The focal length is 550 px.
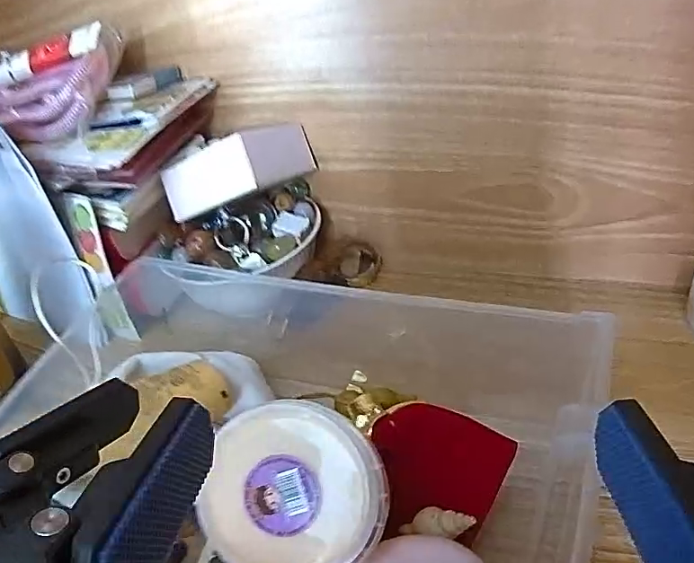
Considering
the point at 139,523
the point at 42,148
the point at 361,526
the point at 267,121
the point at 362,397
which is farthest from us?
the point at 267,121

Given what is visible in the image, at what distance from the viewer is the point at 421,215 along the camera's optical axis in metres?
0.37

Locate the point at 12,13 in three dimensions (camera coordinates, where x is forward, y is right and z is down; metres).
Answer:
(0.387, -0.304, -0.232)

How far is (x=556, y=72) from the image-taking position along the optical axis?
0.912 feet

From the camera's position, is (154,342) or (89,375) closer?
(89,375)

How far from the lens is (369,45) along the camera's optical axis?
1.020 ft

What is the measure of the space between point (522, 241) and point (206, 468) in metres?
0.29

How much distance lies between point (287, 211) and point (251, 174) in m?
0.05

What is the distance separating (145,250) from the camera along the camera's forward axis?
355mm

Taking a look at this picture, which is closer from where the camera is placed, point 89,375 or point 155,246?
point 89,375

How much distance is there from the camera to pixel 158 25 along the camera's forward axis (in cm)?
35.2

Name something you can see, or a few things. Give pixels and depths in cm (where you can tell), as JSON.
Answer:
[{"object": "red pouch", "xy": [447, 458], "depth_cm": 22.6}, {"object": "clear plastic bin", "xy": [582, 377]}, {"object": "round white jar", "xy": [289, 494], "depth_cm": 18.1}]

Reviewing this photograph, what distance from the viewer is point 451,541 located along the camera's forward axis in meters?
0.18

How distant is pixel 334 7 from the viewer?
303mm

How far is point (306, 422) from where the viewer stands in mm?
188

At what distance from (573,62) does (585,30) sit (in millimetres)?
20

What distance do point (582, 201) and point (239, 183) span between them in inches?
8.11

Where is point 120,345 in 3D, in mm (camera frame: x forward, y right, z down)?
(300, -130, 37)
